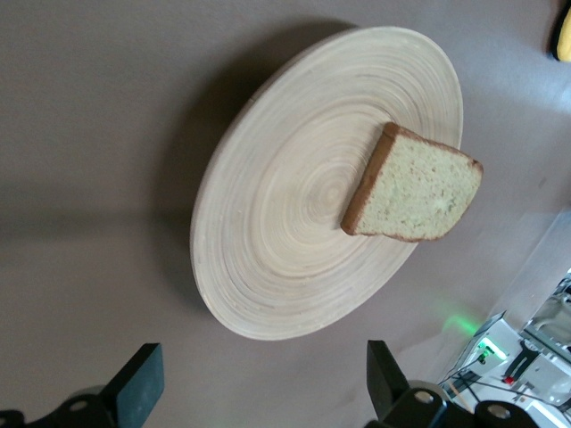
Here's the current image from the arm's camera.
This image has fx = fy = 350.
Tell me the up/down offset of the bread at [415, 189] relative to the end effector's line of sight in the wrist image. (Unit: centimetres) A rough figure will do. Reply in plain English. It may not be in the frame, in which case answer "n/a".
In the gripper's frame, the bread at [415, 189] sits relative to its pointing line, up or down, at 7 cm up.
At which pixel can you see the plate, and how far away, in centimetres? It may not be in the frame, in which case answer "n/a".
[294, 223], 32 cm
